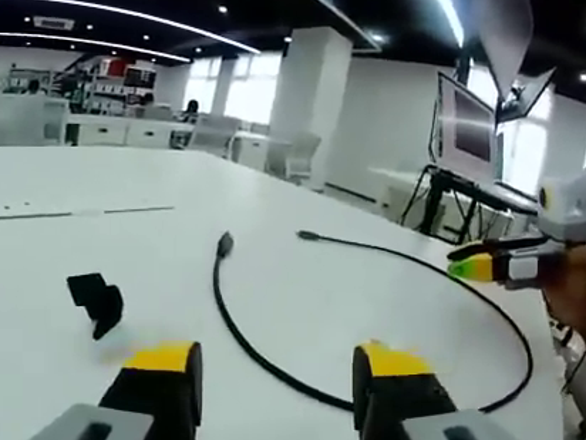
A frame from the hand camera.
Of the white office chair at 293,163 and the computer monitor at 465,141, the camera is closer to the computer monitor.
